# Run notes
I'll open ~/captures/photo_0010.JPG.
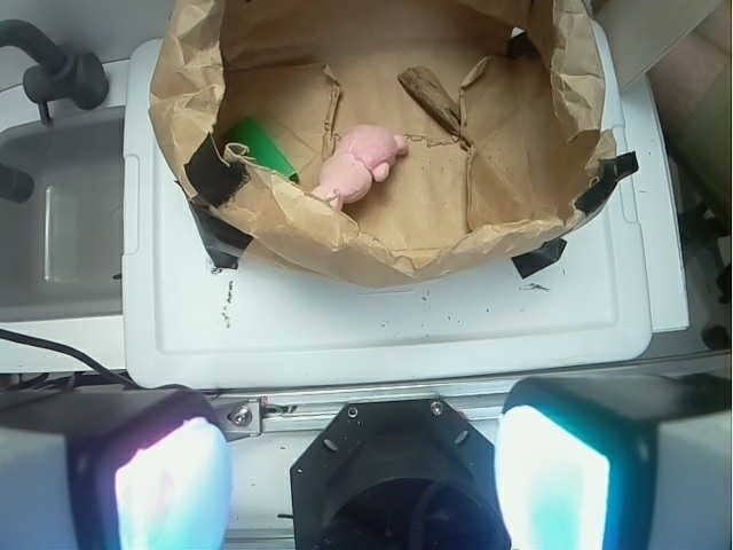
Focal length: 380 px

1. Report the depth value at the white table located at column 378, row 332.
Roughly 11.2 inches.
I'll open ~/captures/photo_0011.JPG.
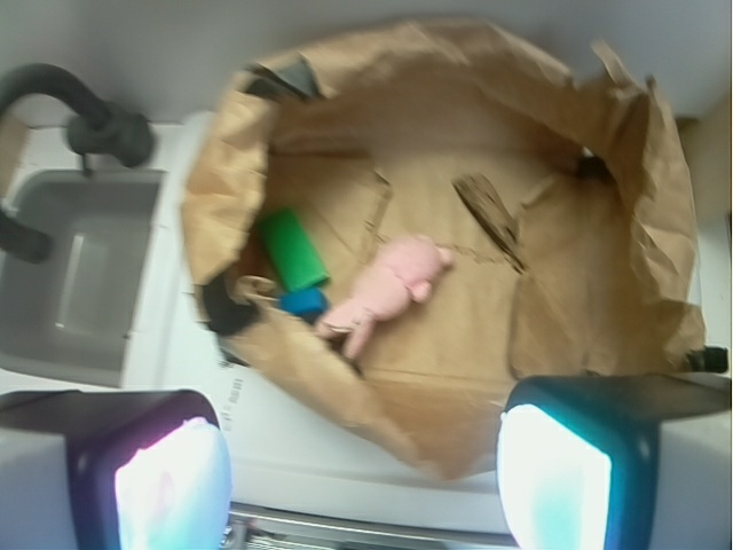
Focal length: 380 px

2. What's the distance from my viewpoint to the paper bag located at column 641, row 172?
About 6.9 inches.
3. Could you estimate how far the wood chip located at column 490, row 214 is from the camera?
10.4 inches from the camera.
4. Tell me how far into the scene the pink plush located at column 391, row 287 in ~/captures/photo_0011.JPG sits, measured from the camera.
9.1 inches or so.
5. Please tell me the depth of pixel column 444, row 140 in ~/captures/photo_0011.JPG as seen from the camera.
About 11.1 inches from the camera.
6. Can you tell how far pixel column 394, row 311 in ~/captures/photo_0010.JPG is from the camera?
Estimated at 11.3 inches.
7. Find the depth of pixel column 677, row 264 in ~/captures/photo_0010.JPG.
I'd estimate 11.1 inches.
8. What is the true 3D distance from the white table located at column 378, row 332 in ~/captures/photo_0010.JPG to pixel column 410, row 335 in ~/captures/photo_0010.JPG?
About 1.0 inches apart.
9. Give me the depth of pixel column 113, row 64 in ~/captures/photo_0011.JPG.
The camera is 10.6 inches from pixel column 113, row 64 in ~/captures/photo_0011.JPG.
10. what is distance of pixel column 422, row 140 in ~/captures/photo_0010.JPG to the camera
Approximately 11.6 inches.
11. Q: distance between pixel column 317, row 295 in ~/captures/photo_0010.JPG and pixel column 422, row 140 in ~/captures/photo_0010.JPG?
About 5.8 inches apart.
